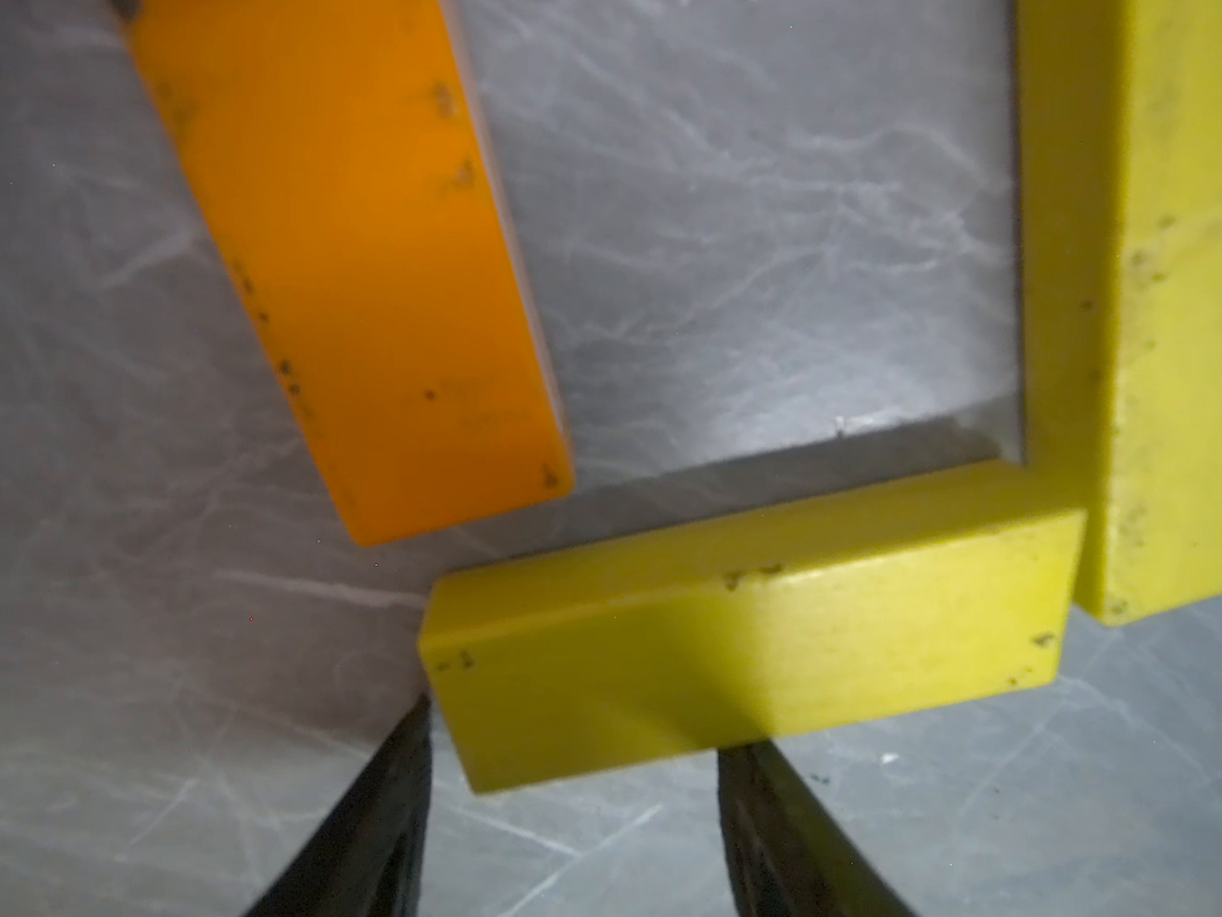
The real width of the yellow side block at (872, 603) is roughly 3.2 cm.
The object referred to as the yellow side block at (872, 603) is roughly 8.9 cm long.
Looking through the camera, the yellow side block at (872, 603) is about 7.2 cm away.
